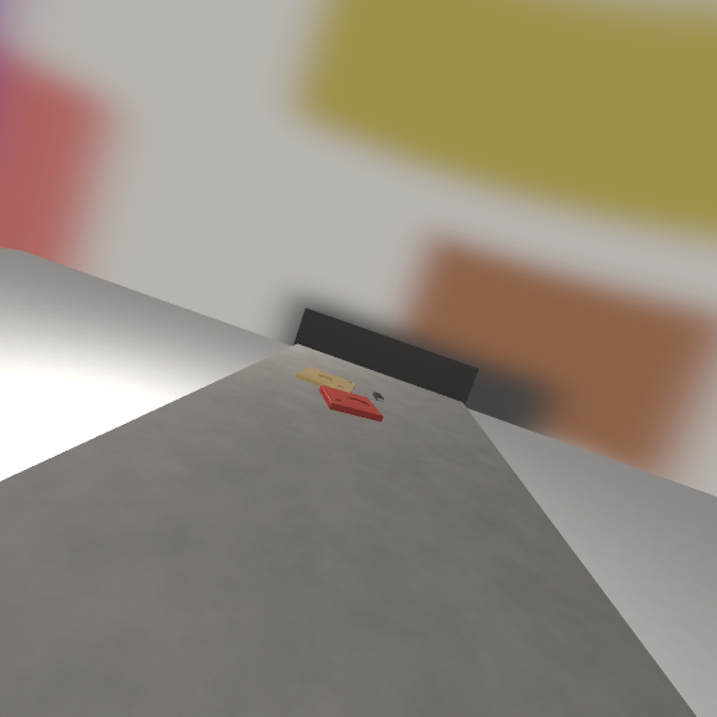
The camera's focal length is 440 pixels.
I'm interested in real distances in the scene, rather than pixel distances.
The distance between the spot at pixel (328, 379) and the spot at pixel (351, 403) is 187 mm.
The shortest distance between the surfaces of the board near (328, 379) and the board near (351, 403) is 10 mm.
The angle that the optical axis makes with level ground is 8°.
